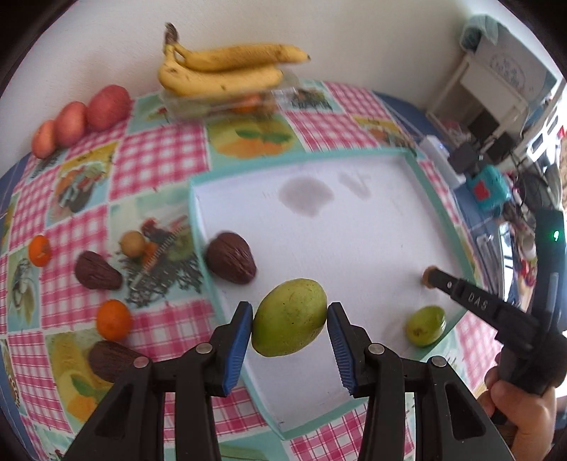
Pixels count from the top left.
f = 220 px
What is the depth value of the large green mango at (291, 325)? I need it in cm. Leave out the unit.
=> 10.2
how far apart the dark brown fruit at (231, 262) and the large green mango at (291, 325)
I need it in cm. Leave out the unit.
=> 7.6
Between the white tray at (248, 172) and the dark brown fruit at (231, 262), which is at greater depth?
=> white tray
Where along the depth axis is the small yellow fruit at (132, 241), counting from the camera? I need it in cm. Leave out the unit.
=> 15.3
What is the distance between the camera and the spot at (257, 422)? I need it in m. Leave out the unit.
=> 0.139
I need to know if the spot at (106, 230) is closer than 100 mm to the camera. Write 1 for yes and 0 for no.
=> 0
